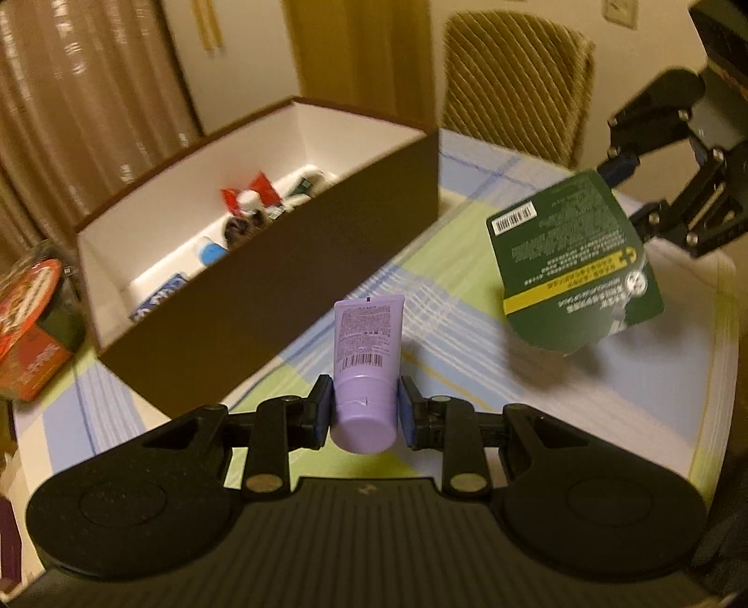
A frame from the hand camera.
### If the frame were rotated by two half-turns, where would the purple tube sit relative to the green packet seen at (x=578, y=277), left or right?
Left.

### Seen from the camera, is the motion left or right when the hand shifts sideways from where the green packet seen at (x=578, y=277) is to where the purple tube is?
Left.

